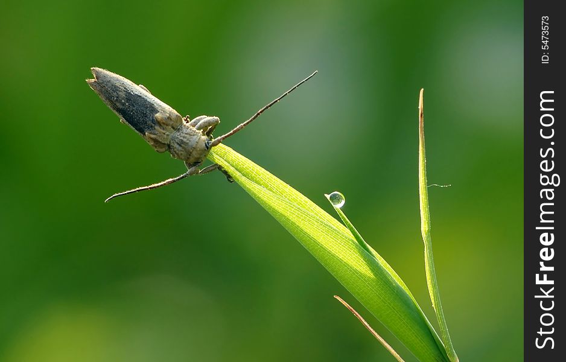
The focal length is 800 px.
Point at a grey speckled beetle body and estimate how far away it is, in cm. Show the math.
Position in the image: (164, 123)
Edges: (86, 80), (233, 180)
Span in the image = sqrt((233 - 86)**2 + (180 - 80)**2) = 178 px
Actual span ~ 1.2 cm
Depth = focal length * actual span / span in the image = 800 * 1.2 / 178 = 5.4 cm
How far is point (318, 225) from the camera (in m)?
0.050
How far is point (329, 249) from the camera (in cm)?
5.0
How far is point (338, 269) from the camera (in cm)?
5.0
